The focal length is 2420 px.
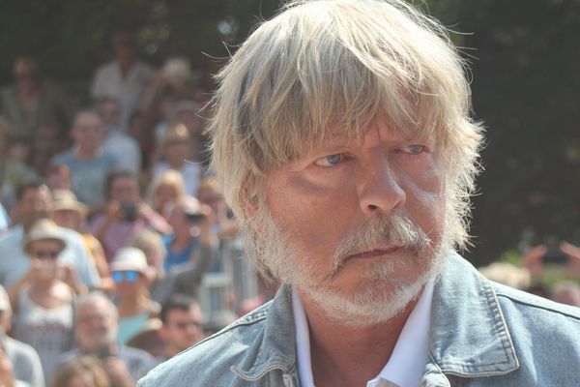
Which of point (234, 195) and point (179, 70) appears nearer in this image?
point (234, 195)

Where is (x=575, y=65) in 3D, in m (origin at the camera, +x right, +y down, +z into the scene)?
(2.55, -1.14, 21.67)

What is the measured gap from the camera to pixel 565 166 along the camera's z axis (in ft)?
76.5

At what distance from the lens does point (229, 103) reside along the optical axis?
506cm

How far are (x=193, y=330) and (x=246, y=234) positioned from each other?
8.31 m

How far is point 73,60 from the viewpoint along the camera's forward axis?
2233cm

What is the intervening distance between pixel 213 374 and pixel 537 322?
0.79m

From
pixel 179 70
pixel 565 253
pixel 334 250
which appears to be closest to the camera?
pixel 334 250

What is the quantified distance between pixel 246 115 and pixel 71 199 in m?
11.6

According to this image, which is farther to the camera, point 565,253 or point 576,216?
point 576,216

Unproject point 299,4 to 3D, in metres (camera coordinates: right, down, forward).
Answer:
(0.02, -0.44, 5.67)

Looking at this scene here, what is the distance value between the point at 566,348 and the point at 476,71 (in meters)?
17.9

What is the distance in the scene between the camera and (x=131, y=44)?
20875mm

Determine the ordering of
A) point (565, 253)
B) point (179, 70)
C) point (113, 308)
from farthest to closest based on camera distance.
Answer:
1. point (179, 70)
2. point (565, 253)
3. point (113, 308)

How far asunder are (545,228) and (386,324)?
61.9 feet

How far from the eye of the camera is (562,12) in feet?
73.1

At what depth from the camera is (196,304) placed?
14.4 meters

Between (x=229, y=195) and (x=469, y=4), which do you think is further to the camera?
(x=469, y=4)

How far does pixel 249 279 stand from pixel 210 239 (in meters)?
0.76

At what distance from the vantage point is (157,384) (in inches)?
201

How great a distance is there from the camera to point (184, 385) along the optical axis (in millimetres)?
5000

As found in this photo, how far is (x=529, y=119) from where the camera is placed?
22.7m

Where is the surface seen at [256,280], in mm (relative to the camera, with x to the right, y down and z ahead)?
(-210, 544, 15250)
